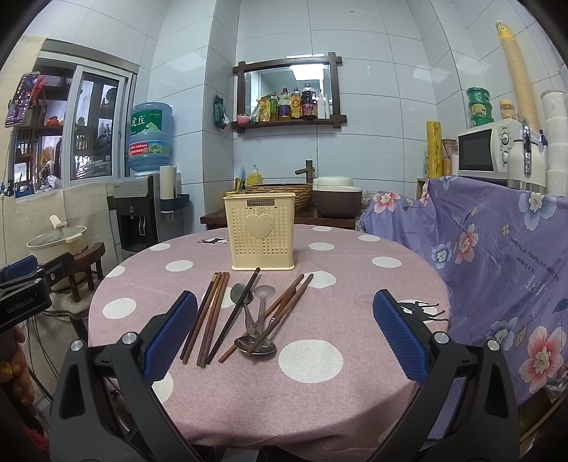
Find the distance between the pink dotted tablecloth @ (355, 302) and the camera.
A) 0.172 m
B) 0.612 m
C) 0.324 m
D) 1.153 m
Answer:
C
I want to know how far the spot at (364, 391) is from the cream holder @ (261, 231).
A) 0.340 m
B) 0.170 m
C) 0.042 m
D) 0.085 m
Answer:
A
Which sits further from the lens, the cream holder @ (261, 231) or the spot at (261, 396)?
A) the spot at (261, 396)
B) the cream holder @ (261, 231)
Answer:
B
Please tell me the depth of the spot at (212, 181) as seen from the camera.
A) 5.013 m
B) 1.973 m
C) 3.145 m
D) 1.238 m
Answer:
D
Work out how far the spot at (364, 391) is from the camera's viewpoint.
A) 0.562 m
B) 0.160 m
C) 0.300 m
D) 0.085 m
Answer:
B
